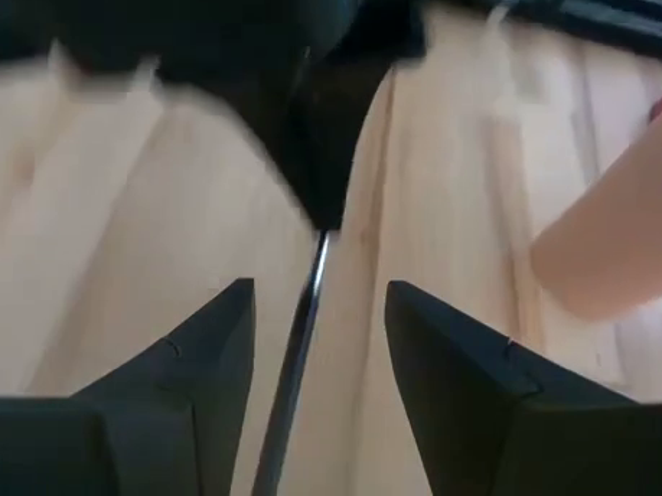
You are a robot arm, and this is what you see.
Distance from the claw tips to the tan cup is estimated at 17 centimeters.
